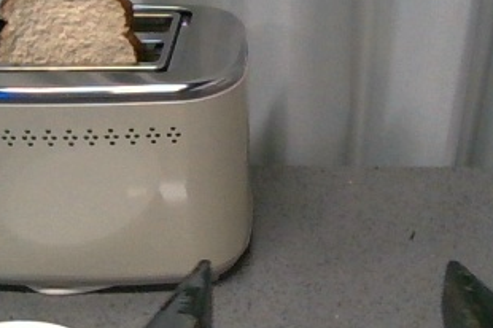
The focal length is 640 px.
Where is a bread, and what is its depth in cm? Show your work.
Location: (62, 23)
Edges: (5, 22), (131, 22)
Size in the image = 131 - 5 = 126 px
Physical size ≈ 8.7 cm
Distance = focal length · physical size / size in the image = 640 · 8.7 / 126 = 44.2 cm
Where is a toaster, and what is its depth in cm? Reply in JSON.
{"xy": [62, 179], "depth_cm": 42.3}
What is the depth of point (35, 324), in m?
0.44
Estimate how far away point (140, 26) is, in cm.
49.9
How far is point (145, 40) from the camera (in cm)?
45.3
